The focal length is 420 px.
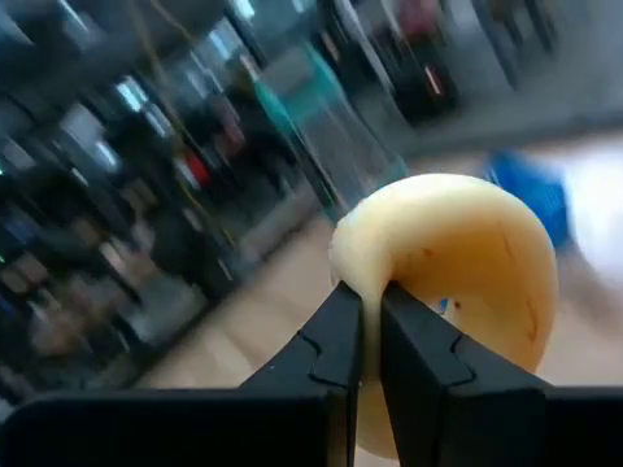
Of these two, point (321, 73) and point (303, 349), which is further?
point (321, 73)

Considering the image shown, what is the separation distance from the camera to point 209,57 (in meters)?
4.115

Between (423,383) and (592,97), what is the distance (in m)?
2.884

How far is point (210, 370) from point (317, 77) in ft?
1.484

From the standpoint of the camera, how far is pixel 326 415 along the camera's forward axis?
0.037 m

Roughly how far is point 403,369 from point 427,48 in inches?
162.40

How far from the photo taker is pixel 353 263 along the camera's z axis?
9.6 cm

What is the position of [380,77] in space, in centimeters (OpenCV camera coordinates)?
(68.4, -153.2, 409.6)

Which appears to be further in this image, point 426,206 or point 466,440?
point 426,206

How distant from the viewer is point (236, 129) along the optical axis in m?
4.300

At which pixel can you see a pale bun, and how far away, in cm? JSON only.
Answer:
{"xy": [456, 292], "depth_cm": 10.7}

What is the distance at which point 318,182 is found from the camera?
66.6 cm

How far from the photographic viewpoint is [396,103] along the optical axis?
396.2cm

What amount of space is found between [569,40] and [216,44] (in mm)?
3125

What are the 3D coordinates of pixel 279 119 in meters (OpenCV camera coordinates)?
(-0.046, -0.169, 0.631)

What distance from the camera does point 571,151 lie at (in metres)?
0.466

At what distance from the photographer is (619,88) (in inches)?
87.02

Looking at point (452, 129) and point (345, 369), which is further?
point (452, 129)
